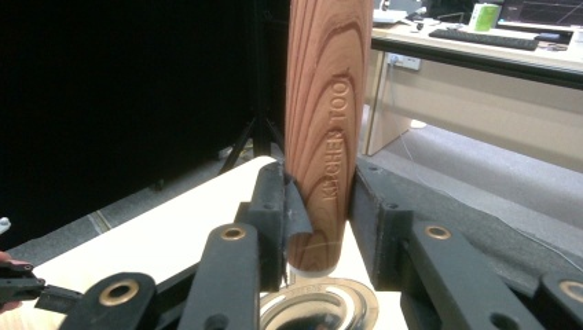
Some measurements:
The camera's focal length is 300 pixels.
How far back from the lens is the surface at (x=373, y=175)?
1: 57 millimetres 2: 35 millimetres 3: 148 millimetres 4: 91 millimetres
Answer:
4
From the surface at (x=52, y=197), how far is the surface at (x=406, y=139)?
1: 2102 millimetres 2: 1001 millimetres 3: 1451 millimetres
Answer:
1
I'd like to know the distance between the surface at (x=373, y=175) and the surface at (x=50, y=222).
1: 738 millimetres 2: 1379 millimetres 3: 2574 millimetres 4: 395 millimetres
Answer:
2
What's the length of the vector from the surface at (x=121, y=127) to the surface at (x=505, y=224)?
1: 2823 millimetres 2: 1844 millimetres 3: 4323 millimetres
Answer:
2
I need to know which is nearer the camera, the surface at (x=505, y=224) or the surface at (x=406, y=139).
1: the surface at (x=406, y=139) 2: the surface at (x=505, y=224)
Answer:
2
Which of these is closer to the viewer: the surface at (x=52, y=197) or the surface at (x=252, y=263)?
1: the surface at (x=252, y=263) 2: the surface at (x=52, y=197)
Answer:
1
